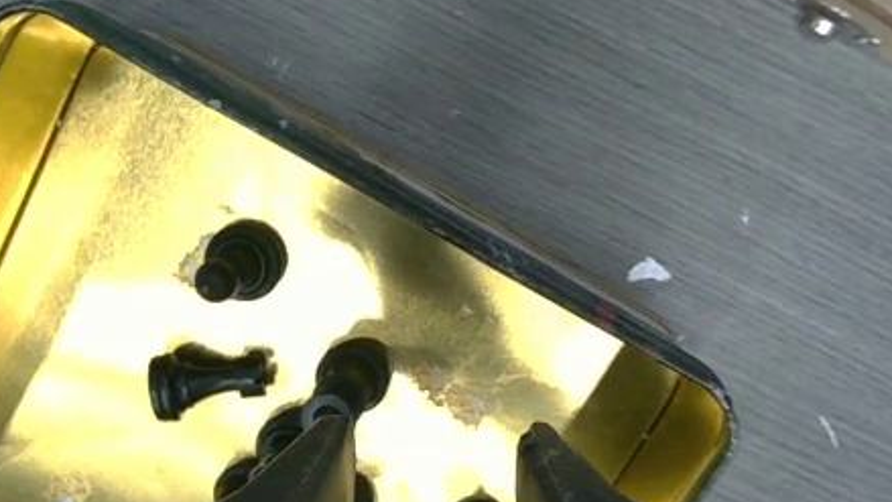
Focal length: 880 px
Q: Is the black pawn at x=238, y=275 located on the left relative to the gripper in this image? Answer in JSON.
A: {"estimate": true}
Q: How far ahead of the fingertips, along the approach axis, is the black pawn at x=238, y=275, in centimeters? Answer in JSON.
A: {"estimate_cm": 6.8}
